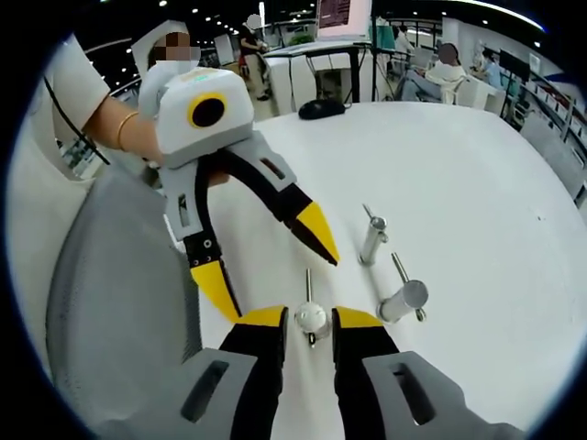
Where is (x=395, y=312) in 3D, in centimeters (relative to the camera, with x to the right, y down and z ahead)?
(6.7, 6.4, 11.9)

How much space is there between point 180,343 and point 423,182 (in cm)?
38.5

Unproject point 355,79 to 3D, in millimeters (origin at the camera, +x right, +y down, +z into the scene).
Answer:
(212, -586, 610)

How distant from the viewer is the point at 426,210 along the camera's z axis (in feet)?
0.696

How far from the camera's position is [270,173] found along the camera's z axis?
14.5 cm

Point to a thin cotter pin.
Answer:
(309, 285)

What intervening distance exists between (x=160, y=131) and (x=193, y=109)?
0.087ft

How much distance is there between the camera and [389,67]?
182.4 centimetres

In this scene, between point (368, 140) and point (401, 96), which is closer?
point (368, 140)

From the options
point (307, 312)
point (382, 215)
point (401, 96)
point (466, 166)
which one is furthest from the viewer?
point (401, 96)

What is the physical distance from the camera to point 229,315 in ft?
0.351

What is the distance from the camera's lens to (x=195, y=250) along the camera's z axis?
110 millimetres

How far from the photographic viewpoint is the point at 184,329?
0.577ft

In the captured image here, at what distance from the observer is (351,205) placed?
231mm

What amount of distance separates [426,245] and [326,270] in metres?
0.118

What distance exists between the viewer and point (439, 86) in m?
1.149

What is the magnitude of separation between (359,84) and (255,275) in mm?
822

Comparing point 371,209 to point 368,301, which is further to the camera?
point 371,209
